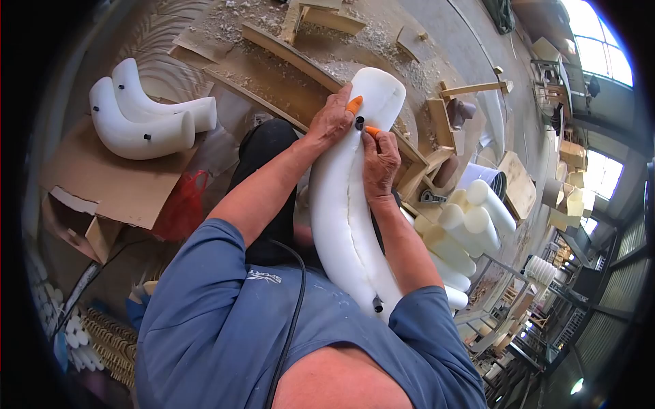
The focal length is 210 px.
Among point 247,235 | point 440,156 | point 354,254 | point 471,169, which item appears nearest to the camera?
point 247,235

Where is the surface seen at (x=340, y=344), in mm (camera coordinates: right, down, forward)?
(-3, 157, 210)

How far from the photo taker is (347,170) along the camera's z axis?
38.2 centimetres

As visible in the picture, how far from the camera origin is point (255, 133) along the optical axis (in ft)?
1.195

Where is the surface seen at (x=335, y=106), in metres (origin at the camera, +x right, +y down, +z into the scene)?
(-0.015, -0.195, 0.354)

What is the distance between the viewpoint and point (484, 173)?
40.74 inches

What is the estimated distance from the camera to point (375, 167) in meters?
0.368

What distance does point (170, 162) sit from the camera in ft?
1.788

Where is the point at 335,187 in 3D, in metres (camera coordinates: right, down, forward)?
(-0.015, -0.044, 0.384)

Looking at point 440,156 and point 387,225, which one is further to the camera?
point 440,156

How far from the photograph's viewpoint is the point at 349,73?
1.418 feet

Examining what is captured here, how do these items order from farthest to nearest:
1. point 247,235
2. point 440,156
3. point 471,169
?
point 471,169
point 440,156
point 247,235

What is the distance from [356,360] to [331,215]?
0.844 ft

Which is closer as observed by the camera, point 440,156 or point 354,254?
point 354,254

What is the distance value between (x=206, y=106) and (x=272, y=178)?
1.744 ft

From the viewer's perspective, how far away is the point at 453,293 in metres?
1.133

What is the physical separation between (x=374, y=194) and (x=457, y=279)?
1.193 m

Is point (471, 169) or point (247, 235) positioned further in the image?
point (471, 169)

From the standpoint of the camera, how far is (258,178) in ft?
1.013

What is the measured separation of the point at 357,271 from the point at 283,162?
240mm

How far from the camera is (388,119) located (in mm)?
408

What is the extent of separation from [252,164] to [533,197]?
102.04 inches

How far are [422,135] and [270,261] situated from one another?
623 millimetres
